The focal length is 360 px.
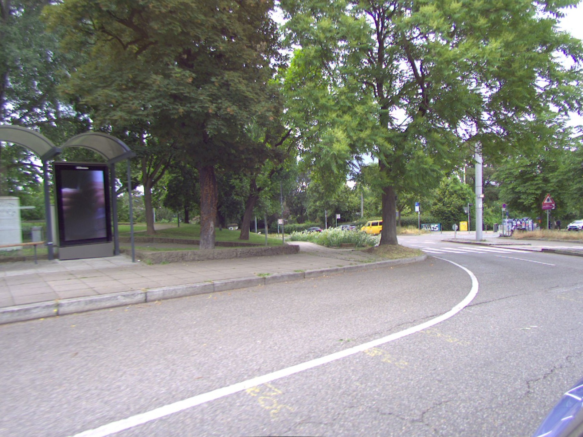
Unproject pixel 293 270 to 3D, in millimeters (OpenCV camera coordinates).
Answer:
(33, 1102, 7933)

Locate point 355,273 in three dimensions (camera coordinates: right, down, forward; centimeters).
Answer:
(152, 126, 865)

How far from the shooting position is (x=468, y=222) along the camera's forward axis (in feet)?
168

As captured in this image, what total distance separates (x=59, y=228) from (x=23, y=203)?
0.94 meters

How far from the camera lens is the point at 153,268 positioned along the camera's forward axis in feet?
25.4

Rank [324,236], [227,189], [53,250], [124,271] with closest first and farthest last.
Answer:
1. [124,271]
2. [53,250]
3. [227,189]
4. [324,236]

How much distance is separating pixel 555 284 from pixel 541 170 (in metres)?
24.6

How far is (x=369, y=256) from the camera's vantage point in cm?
1083

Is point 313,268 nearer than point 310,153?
Yes

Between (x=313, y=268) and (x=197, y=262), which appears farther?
(x=197, y=262)

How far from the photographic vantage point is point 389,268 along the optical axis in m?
9.66

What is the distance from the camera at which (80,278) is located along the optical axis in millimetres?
6388

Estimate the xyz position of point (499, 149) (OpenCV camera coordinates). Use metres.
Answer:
(6.67, -2.13, 11.65)

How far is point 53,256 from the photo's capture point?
8666 millimetres

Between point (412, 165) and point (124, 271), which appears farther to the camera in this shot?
point (412, 165)

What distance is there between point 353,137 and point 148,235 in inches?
529

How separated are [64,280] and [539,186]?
104ft

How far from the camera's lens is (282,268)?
821cm

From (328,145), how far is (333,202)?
50.4 meters

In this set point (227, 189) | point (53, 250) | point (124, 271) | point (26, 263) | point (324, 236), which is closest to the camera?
point (124, 271)

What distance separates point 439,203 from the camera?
149 feet

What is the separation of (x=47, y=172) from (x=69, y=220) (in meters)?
1.20

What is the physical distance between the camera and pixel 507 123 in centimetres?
1114
